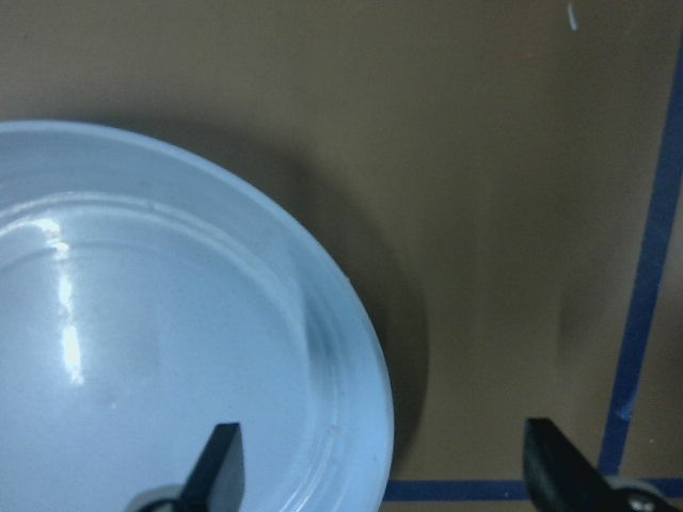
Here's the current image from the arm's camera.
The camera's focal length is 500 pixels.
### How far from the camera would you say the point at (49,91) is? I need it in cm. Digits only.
15.6

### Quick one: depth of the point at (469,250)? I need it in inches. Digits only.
6.9

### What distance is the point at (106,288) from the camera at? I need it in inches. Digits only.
6.7

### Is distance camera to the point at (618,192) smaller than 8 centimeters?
no

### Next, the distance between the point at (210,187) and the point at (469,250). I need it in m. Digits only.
0.090

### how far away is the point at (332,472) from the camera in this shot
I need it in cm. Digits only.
18.5

